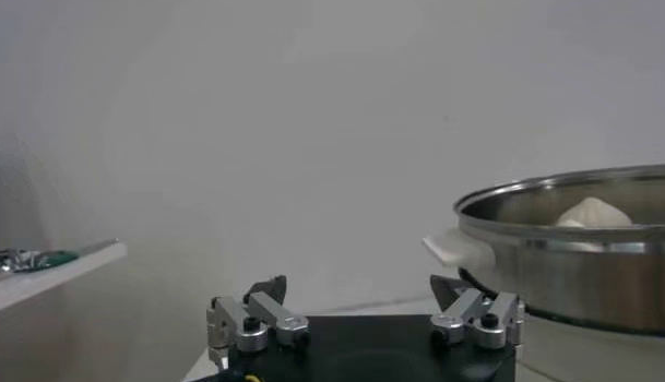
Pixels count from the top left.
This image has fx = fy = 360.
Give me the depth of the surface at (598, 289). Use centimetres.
23.8
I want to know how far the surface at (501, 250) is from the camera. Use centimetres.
28.8
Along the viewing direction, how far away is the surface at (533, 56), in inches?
24.3
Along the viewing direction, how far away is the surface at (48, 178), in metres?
0.706
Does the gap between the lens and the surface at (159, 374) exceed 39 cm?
yes
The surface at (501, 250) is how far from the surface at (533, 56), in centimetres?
48.2
